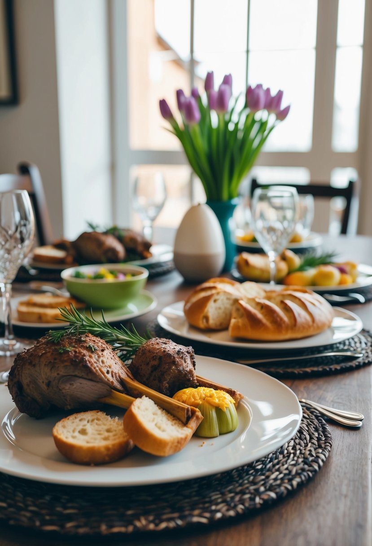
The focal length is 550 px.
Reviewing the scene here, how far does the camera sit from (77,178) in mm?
3752

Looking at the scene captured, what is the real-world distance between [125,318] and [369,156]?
2.54m

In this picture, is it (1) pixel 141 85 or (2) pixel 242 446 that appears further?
(1) pixel 141 85

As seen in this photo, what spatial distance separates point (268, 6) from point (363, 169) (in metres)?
1.14

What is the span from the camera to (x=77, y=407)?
63cm

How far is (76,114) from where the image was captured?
367cm

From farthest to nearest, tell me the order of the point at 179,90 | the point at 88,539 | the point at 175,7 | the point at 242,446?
the point at 175,7 → the point at 179,90 → the point at 242,446 → the point at 88,539

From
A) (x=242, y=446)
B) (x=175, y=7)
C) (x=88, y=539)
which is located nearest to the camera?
(x=88, y=539)

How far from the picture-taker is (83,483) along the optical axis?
50 cm

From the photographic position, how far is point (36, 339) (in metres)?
1.04

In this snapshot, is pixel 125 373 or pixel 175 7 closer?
pixel 125 373

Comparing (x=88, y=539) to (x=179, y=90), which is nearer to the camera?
(x=88, y=539)

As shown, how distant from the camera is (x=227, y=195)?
164cm

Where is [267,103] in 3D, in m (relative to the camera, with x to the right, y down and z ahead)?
(0.23, -0.47, 1.54)

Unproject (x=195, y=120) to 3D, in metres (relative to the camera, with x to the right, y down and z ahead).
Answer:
(0.03, -0.42, 1.51)

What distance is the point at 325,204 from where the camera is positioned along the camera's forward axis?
3.29 metres

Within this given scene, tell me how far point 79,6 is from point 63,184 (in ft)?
3.76

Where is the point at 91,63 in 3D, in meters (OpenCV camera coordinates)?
(-0.63, -1.40, 3.68)

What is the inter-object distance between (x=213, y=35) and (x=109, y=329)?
3.13m

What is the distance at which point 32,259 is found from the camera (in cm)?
166

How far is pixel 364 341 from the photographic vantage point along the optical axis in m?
1.00

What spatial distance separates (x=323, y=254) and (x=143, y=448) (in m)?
1.22

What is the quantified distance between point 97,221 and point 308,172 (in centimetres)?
154
